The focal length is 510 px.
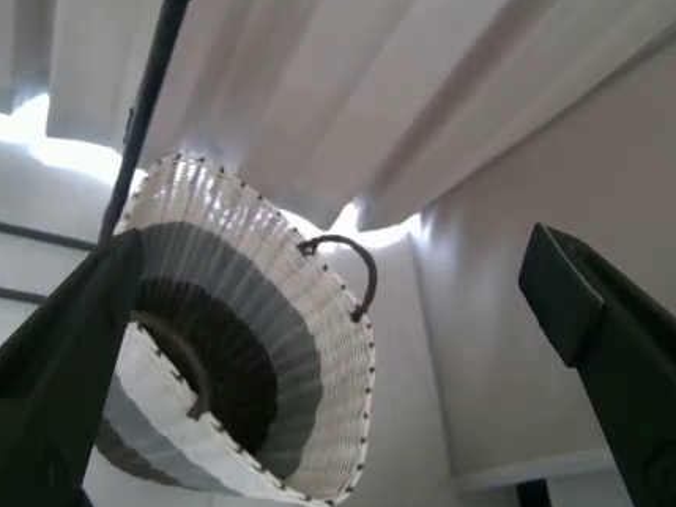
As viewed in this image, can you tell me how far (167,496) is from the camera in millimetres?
910

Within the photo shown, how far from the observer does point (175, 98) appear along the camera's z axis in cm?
105.0

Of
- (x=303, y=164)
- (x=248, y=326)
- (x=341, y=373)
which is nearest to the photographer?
(x=341, y=373)

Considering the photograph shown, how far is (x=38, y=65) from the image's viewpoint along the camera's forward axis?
0.98 meters

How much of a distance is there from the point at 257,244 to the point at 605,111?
0.87 m

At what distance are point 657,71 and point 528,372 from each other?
0.70 meters

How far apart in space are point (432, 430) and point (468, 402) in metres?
0.12

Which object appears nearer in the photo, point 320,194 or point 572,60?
point 572,60

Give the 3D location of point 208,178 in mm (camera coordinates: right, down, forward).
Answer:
(-199, -115, 765)

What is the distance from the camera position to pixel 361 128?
3.792 feet

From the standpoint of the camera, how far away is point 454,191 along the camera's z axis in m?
1.51

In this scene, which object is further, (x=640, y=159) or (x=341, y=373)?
(x=640, y=159)

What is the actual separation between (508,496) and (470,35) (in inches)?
43.58

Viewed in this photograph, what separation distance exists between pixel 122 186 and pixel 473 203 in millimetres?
993

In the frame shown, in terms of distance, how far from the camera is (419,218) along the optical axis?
63.18 inches

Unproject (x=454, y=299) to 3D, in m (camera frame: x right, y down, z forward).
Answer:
(0.315, 0.127, 1.421)

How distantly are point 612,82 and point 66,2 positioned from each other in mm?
1158

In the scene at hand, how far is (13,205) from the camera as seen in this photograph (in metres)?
1.00

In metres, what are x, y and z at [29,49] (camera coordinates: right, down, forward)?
(-0.614, -0.407, 0.953)

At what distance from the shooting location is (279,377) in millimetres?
960

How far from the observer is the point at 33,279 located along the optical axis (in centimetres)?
95.7

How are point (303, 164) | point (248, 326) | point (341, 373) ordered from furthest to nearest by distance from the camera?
point (303, 164)
point (248, 326)
point (341, 373)
